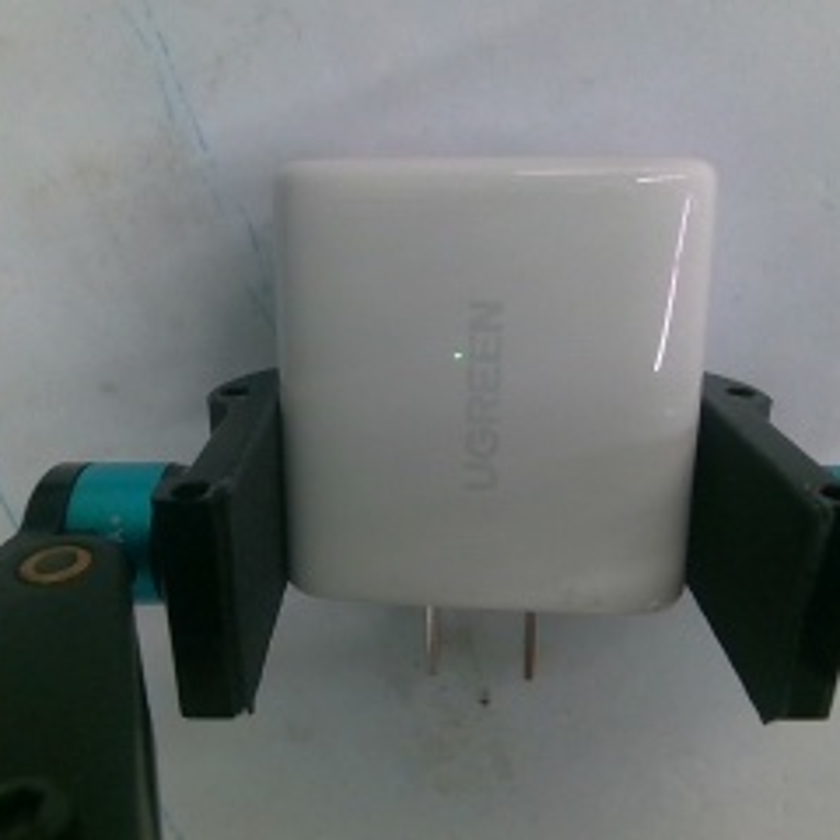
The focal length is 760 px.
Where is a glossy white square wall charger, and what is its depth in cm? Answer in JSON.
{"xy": [491, 281], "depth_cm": 7.0}
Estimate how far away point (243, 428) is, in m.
0.075
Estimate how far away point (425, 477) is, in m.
0.074
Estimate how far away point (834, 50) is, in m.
0.094
